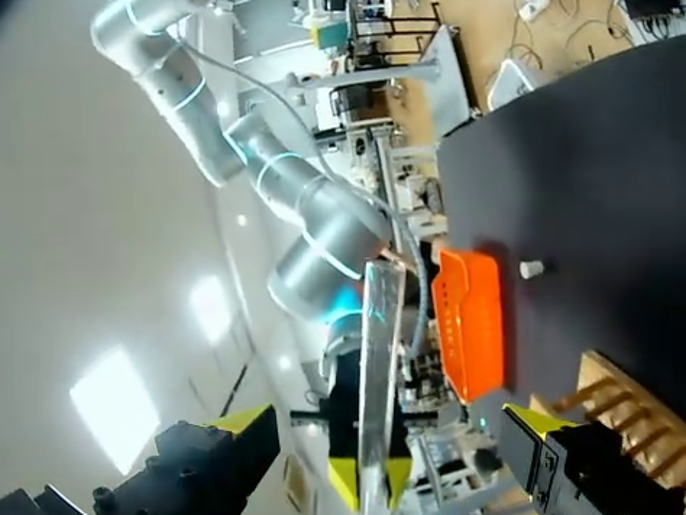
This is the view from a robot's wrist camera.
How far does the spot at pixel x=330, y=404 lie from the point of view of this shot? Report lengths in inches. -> Estimated at 10.3 in.
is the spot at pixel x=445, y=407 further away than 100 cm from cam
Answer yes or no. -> yes
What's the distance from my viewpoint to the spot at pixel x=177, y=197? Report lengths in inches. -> I'd say 111.6 in.
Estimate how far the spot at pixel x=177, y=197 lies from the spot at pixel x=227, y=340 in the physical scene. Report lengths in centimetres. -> ~167.3 cm
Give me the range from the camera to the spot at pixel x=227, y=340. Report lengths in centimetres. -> 326.0 cm or so.
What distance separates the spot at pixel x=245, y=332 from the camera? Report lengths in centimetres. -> Roughly 384.3 cm.
